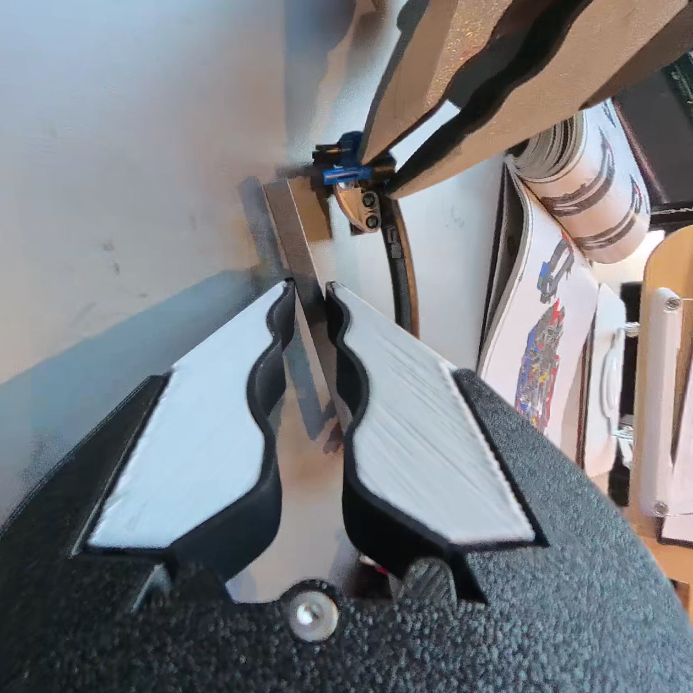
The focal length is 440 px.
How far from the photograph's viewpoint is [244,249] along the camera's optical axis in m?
0.149

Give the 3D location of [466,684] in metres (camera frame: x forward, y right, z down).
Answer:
(0.049, 0.012, 0.035)

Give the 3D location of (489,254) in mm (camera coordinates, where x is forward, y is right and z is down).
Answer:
(303, 94, -63)

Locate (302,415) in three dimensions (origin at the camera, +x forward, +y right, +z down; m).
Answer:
(0.176, -0.018, 0.027)

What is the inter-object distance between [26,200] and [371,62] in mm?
158

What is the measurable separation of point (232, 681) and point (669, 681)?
4.9 centimetres

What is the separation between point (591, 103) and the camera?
14.5 centimetres

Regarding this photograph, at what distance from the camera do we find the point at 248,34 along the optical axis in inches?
5.67

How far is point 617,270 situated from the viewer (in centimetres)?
62.0

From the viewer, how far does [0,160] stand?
95 millimetres

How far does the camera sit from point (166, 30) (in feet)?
0.402

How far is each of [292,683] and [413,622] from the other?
1.5cm

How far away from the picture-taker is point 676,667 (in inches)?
2.18

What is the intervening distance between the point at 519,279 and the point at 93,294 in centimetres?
25.7

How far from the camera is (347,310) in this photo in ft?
0.390

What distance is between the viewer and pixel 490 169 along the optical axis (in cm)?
29.5
